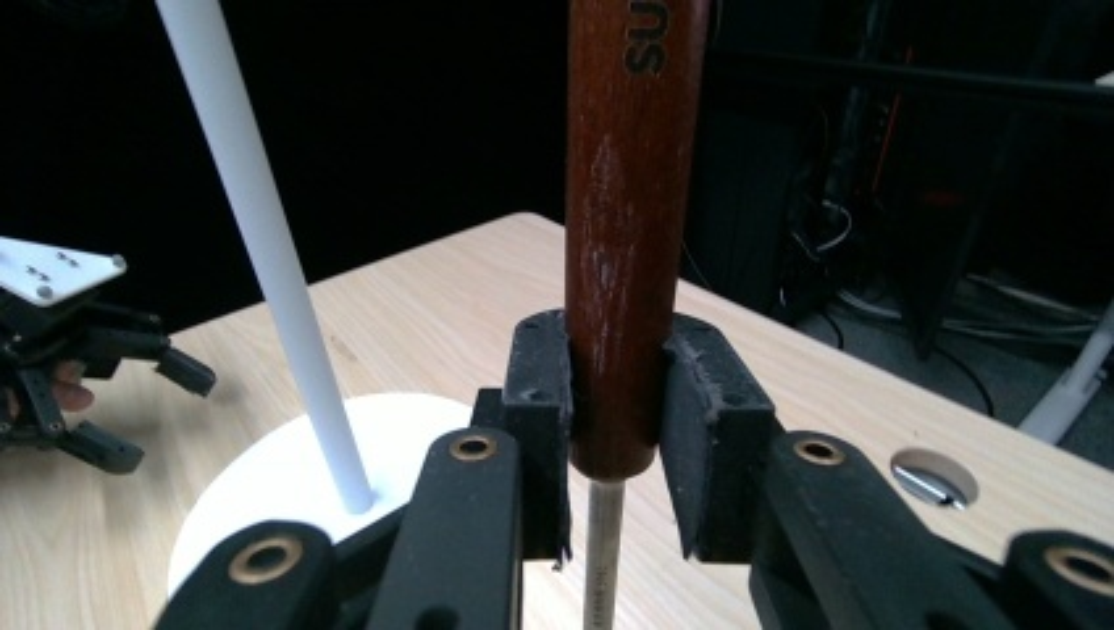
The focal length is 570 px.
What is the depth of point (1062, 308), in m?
1.689
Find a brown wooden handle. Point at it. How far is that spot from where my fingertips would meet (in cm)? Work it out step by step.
Where the fingertips would meet: pixel (600, 358), depth ≈ 11.2 cm
Brown wooden handle: pixel (637, 40), depth ≈ 7.1 cm
Forward = object depth - fingertip depth = 7.1 - 11.2 = -4.1 cm
Right of the fingertips ≈ 0.1 cm
Down from the fingertips ≈ -4.3 cm
Straight-line distance = √(forward² + right² + down²) = √((-4.1)² + 0.1² + (-4.3)²) = 5.9 cm
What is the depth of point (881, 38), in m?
1.528
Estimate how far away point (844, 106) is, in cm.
150.3
